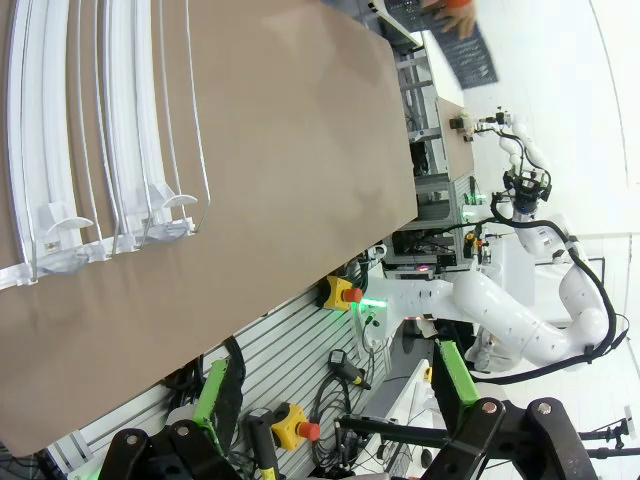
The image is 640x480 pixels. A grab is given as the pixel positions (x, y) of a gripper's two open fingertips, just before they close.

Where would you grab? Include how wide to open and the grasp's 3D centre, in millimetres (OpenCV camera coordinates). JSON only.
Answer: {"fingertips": [[16, 247], [42, 248]], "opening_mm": 27, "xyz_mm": [-264, -9, 244]}

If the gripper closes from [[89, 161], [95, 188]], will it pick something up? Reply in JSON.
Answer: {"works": false, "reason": "misses"}

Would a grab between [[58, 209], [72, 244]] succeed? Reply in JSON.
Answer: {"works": true}

